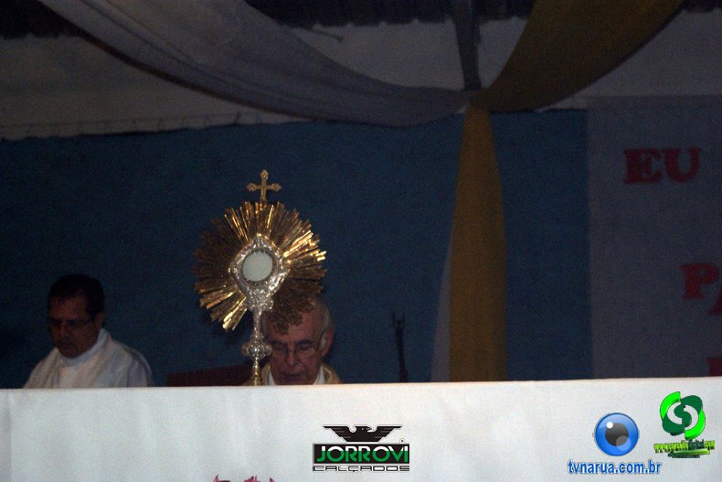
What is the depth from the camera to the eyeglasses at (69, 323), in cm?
646.0
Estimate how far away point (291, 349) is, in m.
5.346
